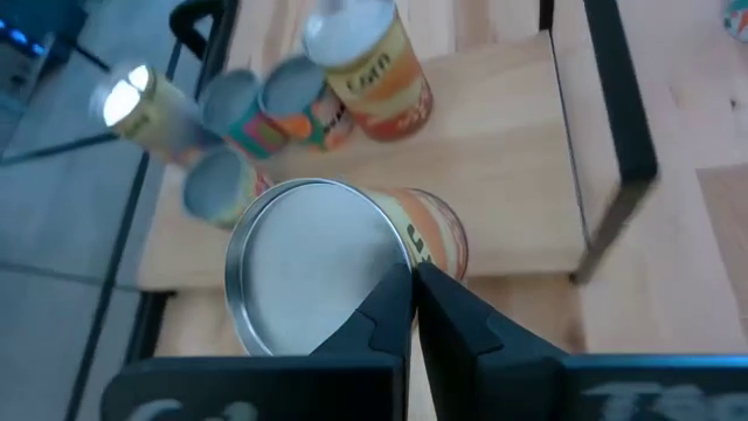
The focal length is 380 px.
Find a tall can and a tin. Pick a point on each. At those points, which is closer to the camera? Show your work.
Tall can: at (357, 42), depth: about 23.7 cm
Tin: at (299, 103), depth: about 29.8 cm
Comparison: 23.7 < 29.8
Answer: tall can
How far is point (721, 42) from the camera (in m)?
0.295
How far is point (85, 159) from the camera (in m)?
2.035
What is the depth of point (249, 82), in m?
0.331
